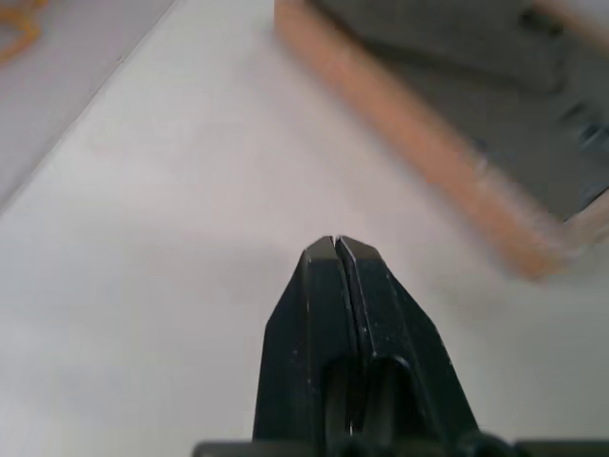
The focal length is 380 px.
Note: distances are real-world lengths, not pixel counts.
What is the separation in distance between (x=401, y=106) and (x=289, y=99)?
0.051 metres

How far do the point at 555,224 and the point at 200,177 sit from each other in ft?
0.406

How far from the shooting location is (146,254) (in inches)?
4.96

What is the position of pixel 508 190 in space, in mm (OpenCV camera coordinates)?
(68, -13, 125)

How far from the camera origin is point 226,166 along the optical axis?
0.479ft

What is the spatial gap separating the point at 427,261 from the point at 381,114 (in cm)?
6.0

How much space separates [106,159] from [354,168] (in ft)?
0.319

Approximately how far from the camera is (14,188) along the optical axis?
135 mm

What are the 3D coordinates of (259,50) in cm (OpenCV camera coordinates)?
(-2.2, -8.6, 18.0)

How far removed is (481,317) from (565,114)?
3.47 inches

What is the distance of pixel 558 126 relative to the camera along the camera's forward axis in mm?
142

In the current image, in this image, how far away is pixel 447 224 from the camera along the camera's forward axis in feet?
0.468

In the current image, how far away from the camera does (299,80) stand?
173mm

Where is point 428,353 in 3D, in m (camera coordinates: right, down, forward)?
(0.020, 0.020, 0.062)

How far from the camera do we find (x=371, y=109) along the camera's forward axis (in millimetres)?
150

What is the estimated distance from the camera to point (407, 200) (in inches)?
5.77

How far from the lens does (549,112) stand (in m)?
0.145

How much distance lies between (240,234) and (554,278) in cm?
11.4
